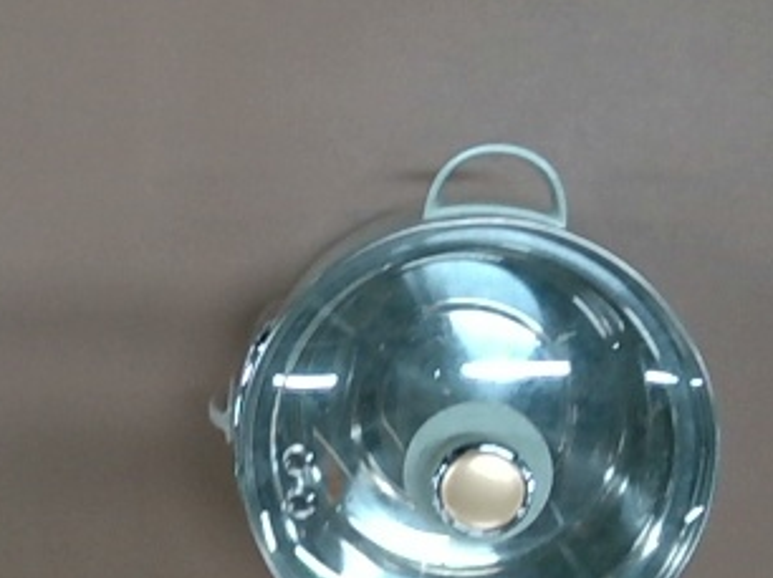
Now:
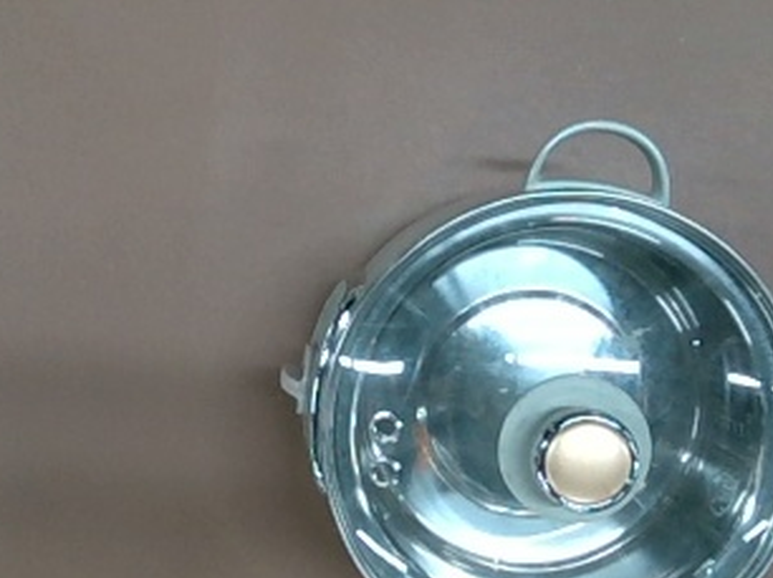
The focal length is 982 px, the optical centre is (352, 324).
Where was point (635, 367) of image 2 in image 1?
[564, 369]
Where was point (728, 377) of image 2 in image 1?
[648, 377]
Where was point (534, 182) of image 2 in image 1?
[431, 210]
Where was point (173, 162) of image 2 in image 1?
[102, 198]
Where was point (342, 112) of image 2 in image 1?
[262, 137]
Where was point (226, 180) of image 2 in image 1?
[155, 212]
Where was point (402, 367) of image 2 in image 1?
[330, 388]
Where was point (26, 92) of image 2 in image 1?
out of view
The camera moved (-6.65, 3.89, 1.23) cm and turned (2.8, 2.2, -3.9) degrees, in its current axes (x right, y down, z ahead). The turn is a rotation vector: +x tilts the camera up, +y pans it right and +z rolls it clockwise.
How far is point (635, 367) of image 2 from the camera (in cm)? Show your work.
In image 1: (564, 369)
Lens distortion: small
With the camera's turn undone = (564, 369) rotated by (-2.8, -2.2, 3.9) degrees = (520, 430)
Disparity in x = 520 - 635 = -115 px
Pixels from centre = 520 - 352 = 168 px
Depth = (focal length · move right - pixels from centre · move ahead) / disparity = (982 · (-6.65) - 168 · 1.23) / (-115) = (-6530.3 - 206.64) / (-115) = -6736.94 / (-115) = 58.6 cm
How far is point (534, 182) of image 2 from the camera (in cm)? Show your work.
In image 1: (431, 210)
Lens distortion: small
With the camera's turn undone = (431, 210) rotated by (-2.8, -2.2, 3.9) degrees = (399, 263)
Disparity in x = 399 - 534 = -135 px
Pixels from centre = 399 - 352 = 47 px
Depth = (focal length · move right - pixels from centre · move ahead) / disparity = (982 · (-6.65) - 47 · 1.23) / (-135) = (-6530.3 - 57.81) / (-135) = -6588.11 / (-135) = 48.8 cm
